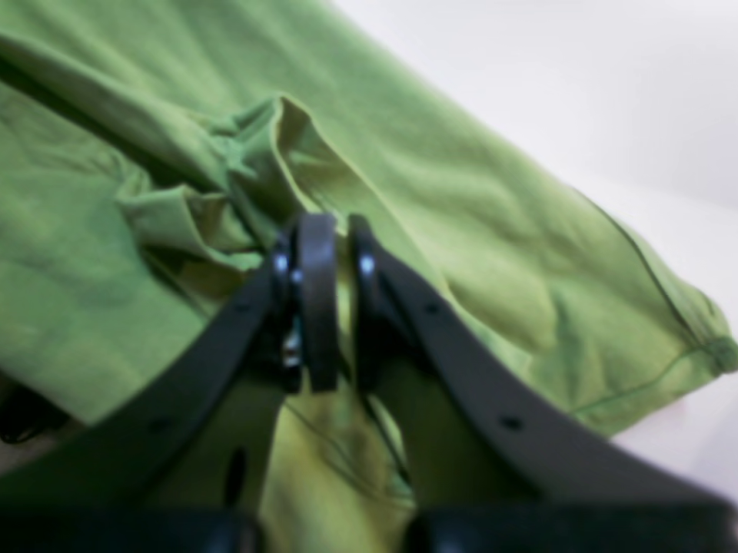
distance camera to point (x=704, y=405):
22 cm
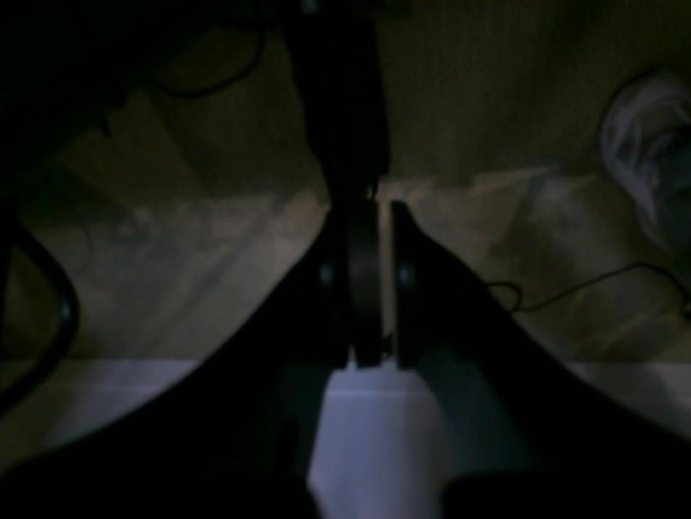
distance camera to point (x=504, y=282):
81 cm
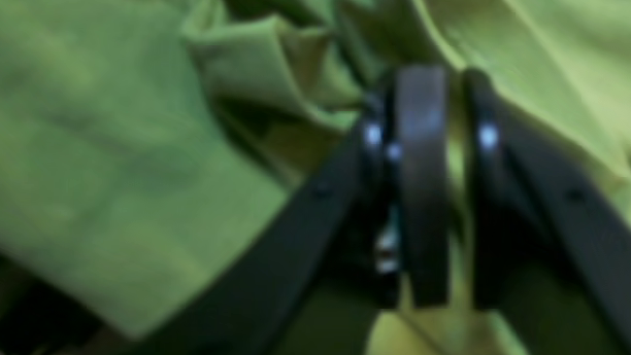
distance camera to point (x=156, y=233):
15 cm
